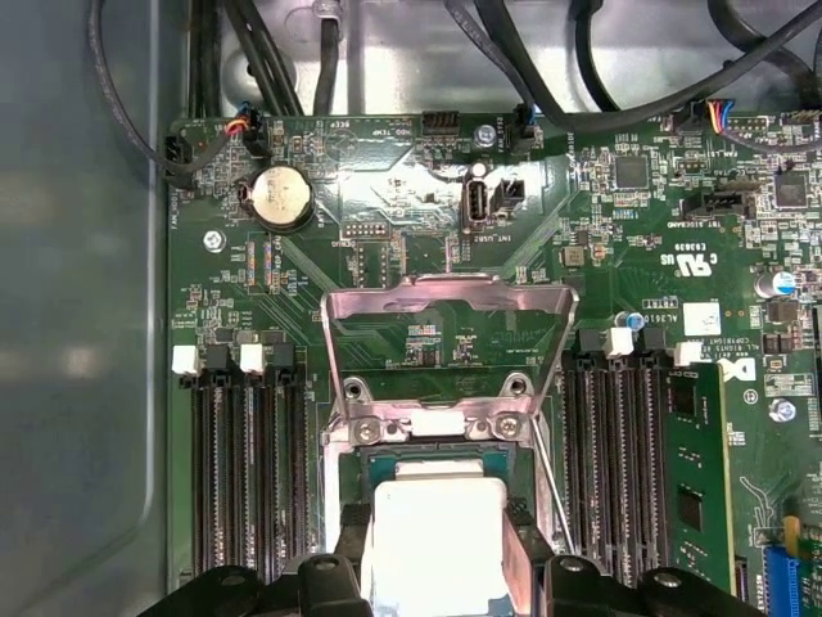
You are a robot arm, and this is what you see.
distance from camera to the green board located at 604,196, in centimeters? I'd say 18.0 cm.
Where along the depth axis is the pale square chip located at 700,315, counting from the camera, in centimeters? The pale square chip located at 700,315 sits about 17.7 cm away.
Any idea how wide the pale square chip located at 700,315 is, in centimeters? Best guess: 1.3 cm.
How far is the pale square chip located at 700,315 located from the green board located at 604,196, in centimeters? 5.4 cm or so.
